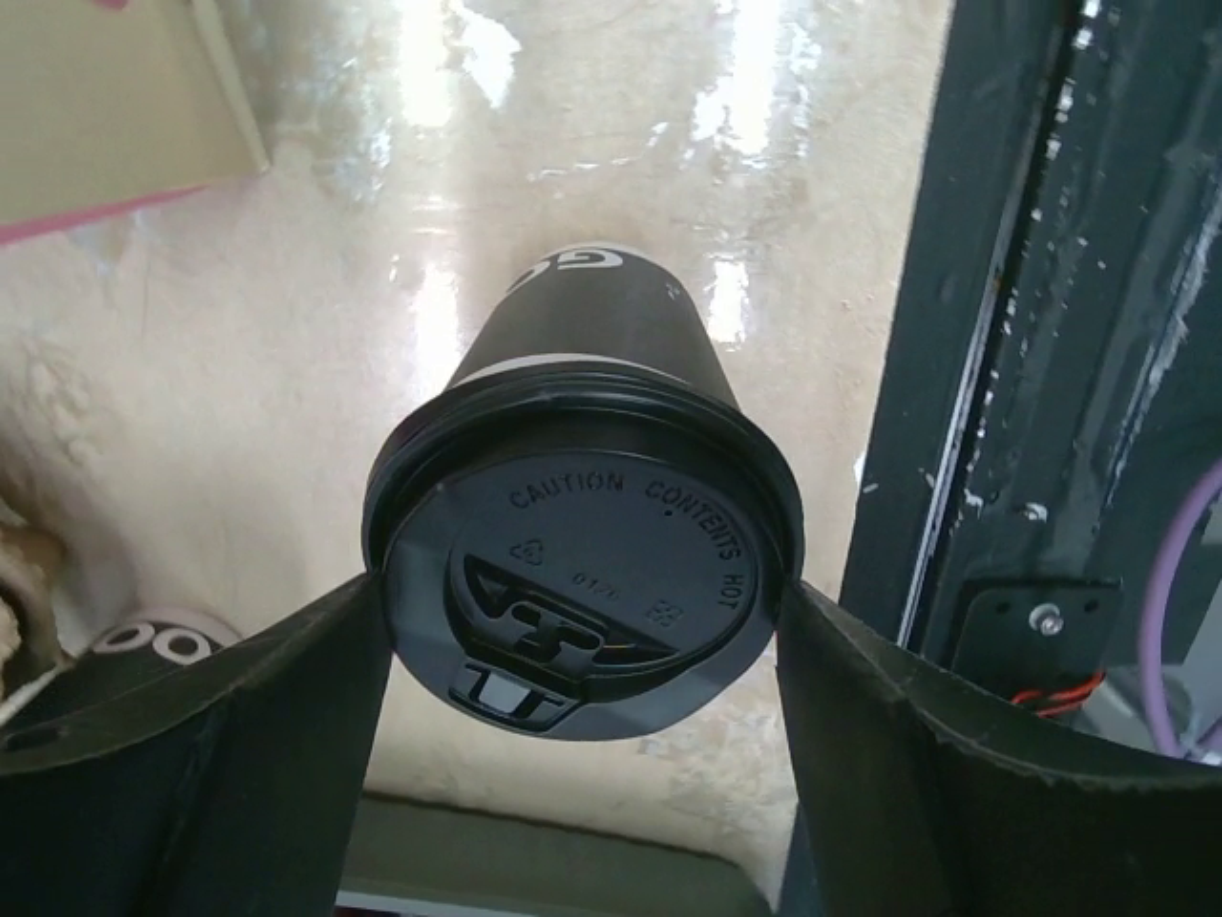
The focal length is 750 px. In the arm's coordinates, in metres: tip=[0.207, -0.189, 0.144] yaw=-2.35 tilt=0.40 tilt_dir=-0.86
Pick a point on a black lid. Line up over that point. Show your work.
Black lid: at (583, 530)
Where the gripper would land: (582, 587)
Offset right in the picture ≈ 0.000 m
Offset up in the picture ≈ 0.023 m
Picture right, in the arm's axes = (cos(yaw), sin(yaw)) = (cos(-2.35), sin(-2.35)) = (-0.703, -0.711)
Picture up, in the arm's axes = (-sin(yaw), cos(yaw)) = (0.711, -0.703)
Move = offset right × picture right + offset up × picture up = 0.000 × (-0.703, -0.711) + 0.023 × (0.711, -0.703) = (0.016, -0.016) m
Target = tip + move = (0.207, -0.189) + (0.016, -0.016) = (0.223, -0.205) m
Length of the move = √(0.016² + (-0.016)²) = 0.023 m
Lined up before the move (within 0.02 m)? 0.023 ≥ 0.02, so no
